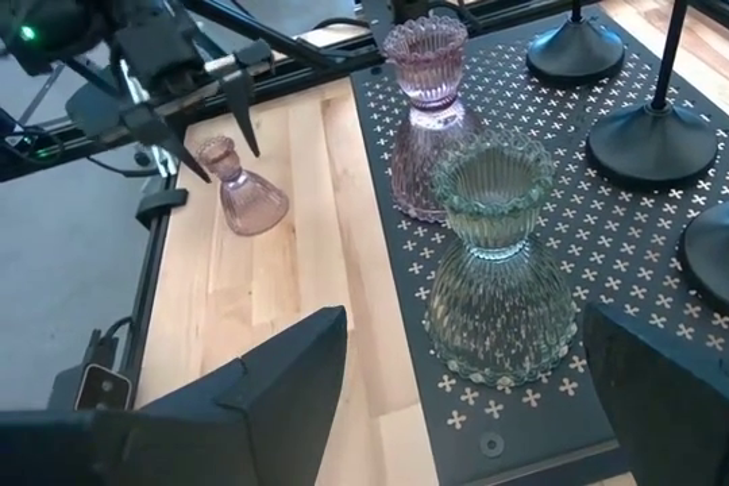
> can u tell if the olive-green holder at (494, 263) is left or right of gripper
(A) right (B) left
(A) right
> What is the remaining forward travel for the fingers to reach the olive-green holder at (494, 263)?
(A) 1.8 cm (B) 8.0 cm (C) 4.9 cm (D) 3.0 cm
(C) 4.9 cm
